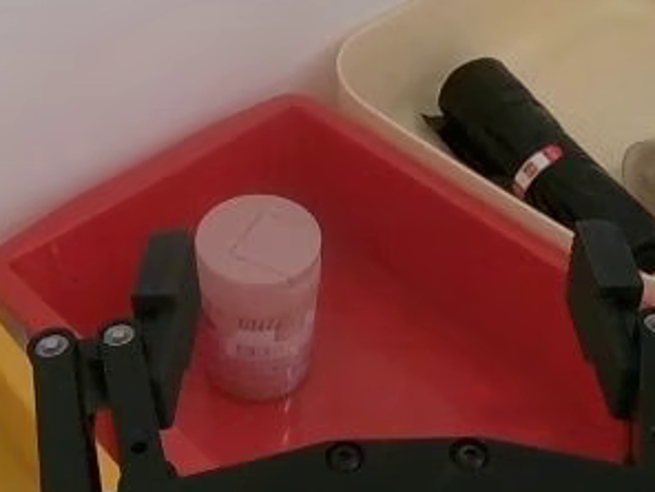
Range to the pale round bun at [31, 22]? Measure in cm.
pale round bun not found
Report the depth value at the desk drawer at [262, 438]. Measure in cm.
no desk drawer in view
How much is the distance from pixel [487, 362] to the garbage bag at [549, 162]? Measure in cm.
about 11.8 cm
